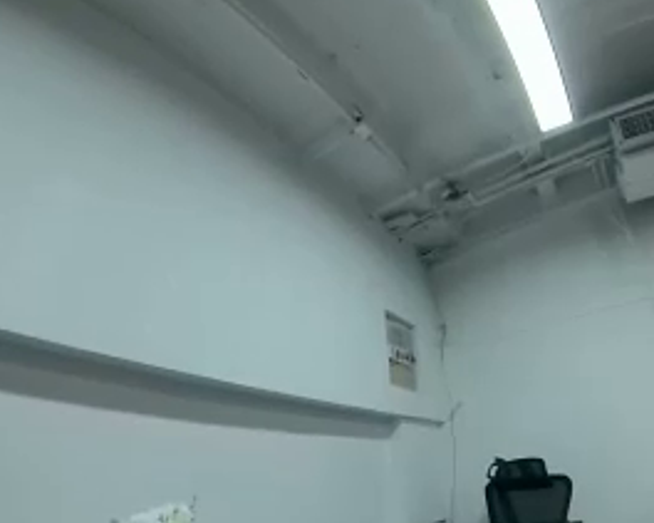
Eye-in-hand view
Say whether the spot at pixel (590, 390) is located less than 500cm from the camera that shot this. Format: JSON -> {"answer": true}
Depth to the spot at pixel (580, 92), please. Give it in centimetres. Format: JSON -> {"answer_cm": 225.6}
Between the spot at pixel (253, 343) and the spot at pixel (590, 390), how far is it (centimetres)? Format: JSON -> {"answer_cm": 235.5}
